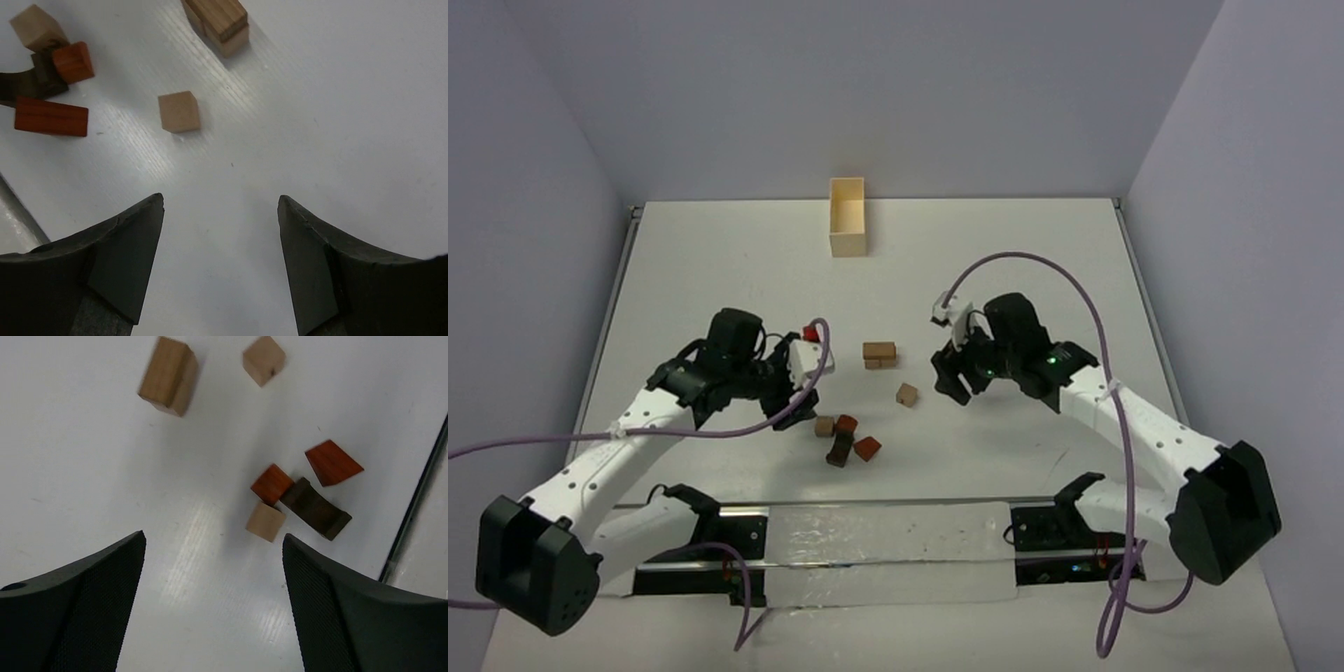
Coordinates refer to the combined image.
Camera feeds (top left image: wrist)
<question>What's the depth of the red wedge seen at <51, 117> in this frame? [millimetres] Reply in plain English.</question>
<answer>The camera sees the red wedge seen at <51, 117> at a depth of 256 millimetres.</answer>
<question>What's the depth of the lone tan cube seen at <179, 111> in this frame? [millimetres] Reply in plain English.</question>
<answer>The camera sees the lone tan cube seen at <179, 111> at a depth of 242 millimetres.</answer>
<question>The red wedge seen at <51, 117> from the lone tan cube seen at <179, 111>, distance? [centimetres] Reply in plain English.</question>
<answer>Taking depth into account, the red wedge seen at <51, 117> and the lone tan cube seen at <179, 111> are 12.4 centimetres apart.</answer>
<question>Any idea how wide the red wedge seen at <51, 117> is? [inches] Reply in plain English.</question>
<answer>The real width of the red wedge seen at <51, 117> is roughly 1.2 inches.</answer>
